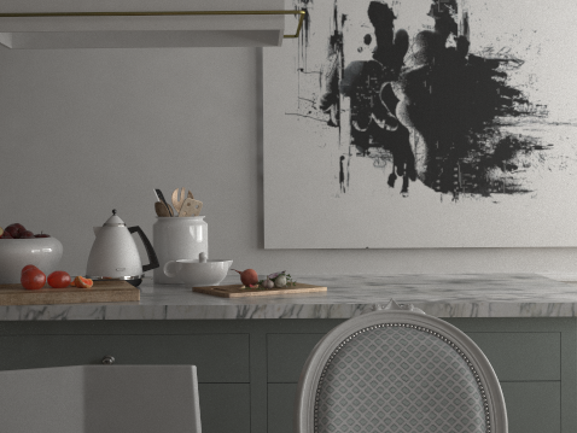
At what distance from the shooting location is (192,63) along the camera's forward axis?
4679mm

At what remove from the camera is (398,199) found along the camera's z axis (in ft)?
15.4

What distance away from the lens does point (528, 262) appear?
4.75 meters

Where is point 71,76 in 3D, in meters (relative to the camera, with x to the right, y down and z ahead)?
(-0.95, -0.62, 4.66)

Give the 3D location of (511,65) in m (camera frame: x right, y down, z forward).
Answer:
(0.97, -0.66, 4.68)

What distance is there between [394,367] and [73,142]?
3115 millimetres

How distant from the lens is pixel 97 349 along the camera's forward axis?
285 cm

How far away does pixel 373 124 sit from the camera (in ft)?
15.3

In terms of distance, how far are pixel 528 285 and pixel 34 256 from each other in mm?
1458

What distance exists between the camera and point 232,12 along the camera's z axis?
3.04 meters

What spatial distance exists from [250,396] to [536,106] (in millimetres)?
2373

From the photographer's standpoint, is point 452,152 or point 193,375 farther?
point 452,152

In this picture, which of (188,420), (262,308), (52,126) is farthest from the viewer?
(52,126)

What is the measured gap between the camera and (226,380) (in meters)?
2.86

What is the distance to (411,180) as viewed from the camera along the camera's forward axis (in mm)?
4682

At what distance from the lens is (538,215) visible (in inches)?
185

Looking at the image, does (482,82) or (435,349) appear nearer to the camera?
(435,349)

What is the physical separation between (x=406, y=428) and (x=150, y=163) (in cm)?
305

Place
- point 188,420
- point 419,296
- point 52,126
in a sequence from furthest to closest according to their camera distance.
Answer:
point 52,126, point 419,296, point 188,420

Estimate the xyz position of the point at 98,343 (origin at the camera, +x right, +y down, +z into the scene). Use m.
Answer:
(-0.51, 0.34, 2.85)

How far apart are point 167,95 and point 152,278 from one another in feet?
4.49

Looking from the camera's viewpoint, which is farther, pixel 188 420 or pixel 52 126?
pixel 52 126

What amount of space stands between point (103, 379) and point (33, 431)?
0.45ft
